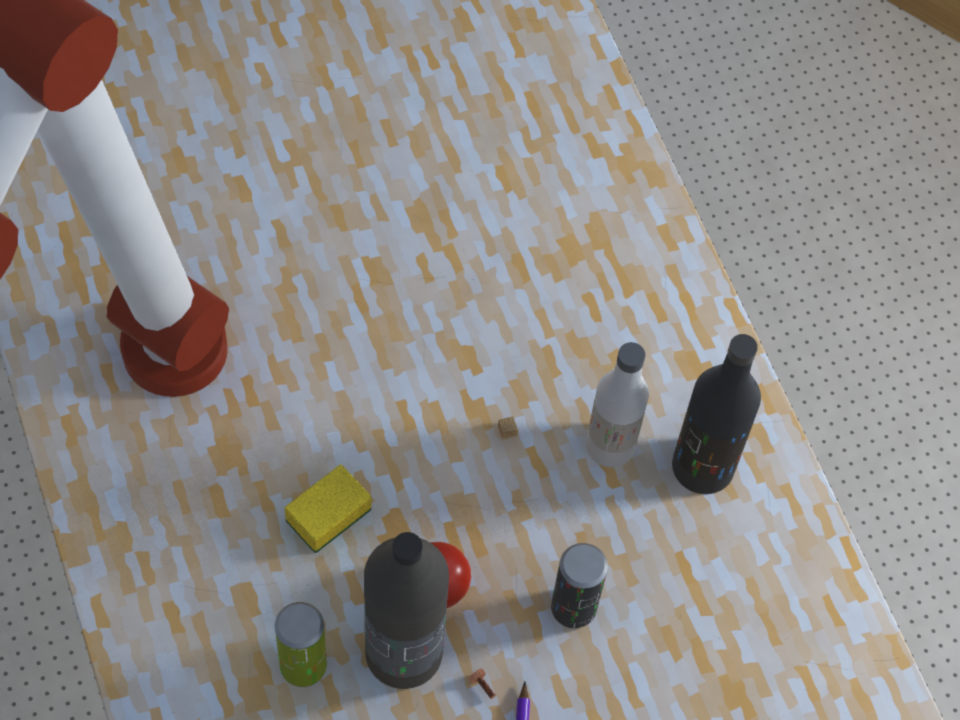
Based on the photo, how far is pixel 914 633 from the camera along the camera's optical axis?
3278mm

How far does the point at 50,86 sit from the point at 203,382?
725mm

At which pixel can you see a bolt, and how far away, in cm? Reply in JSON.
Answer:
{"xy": [482, 682], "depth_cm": 226.4}

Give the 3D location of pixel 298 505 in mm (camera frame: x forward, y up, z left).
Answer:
(2327, -168, 209)

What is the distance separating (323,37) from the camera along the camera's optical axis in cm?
268.7

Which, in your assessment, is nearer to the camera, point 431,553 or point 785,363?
point 431,553

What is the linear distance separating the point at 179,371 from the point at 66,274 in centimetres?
21.7

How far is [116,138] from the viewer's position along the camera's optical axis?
76.29 inches

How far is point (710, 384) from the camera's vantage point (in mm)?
2221

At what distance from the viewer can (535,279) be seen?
2527 mm

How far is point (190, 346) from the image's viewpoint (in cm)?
234.4

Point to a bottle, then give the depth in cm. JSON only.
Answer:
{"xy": [718, 421], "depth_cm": 223.3}

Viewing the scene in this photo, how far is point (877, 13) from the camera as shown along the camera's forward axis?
152.31 inches

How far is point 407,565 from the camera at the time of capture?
202.2cm

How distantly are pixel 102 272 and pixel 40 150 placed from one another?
202 mm

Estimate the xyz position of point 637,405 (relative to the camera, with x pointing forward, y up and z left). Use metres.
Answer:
(2.283, -0.051, -0.178)

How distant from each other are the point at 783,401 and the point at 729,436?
8.82 inches

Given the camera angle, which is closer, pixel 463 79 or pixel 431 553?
pixel 431 553
